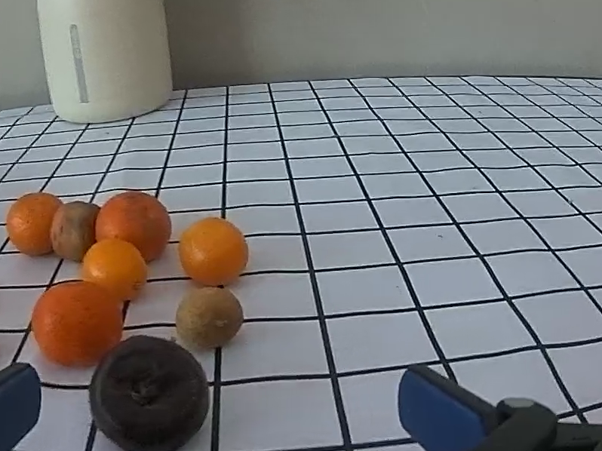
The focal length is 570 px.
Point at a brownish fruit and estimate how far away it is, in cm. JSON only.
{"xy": [208, 314], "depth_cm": 23.2}
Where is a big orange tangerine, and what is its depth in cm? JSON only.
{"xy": [213, 250], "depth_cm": 27.4}
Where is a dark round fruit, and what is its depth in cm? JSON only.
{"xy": [150, 396], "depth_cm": 18.9}
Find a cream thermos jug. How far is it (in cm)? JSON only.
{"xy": [99, 1], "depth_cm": 49.9}
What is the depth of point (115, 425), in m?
0.186
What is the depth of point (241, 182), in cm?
40.0
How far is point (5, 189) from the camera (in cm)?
42.8
